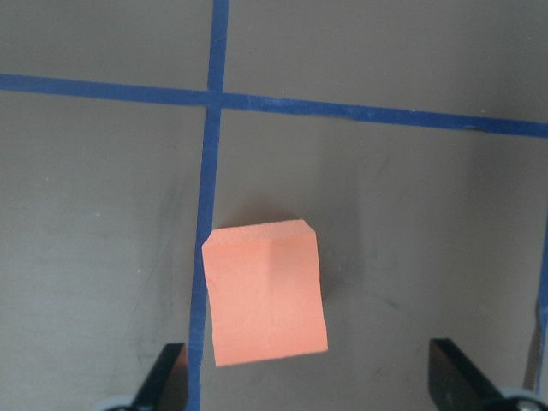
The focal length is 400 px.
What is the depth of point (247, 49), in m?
0.251
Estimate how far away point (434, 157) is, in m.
0.264
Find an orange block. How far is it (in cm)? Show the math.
Pixel: (261, 267)
Edge pixels: (209, 298), (319, 285)
Apparent size = sqrt((319 - 209)^2 + (298 - 285)^2) = 111 px
Real size: about 5.8 cm
Depth = focal length * real size / apparent size = 400 * 5.8 / 111 = 20.9 cm
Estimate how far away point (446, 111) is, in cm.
26.2
